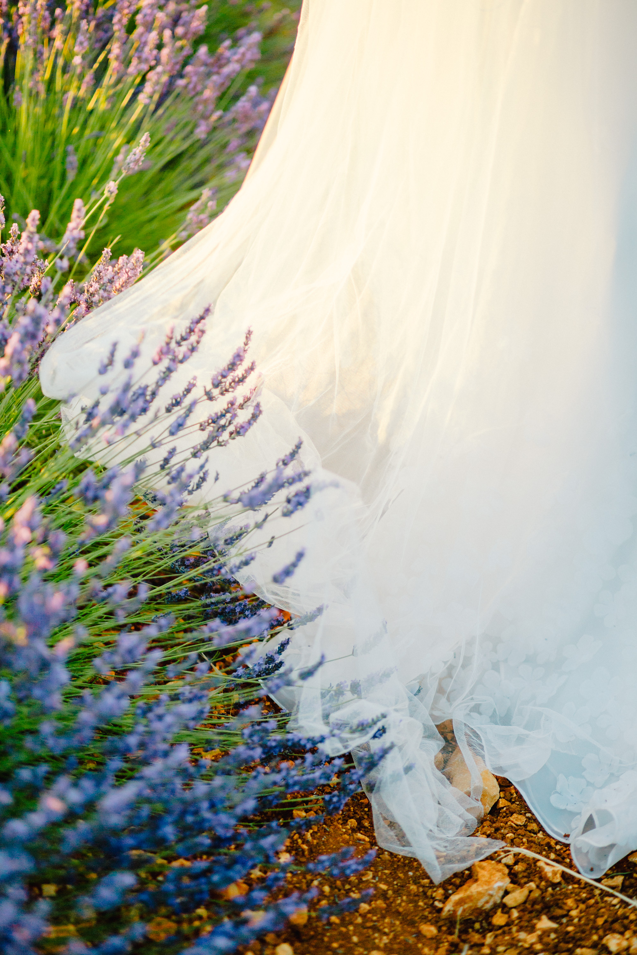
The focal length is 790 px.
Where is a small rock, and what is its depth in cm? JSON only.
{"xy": [478, 890], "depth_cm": 77.3}
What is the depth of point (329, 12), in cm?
101.6
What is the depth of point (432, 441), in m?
0.938
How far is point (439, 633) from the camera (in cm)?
91.4
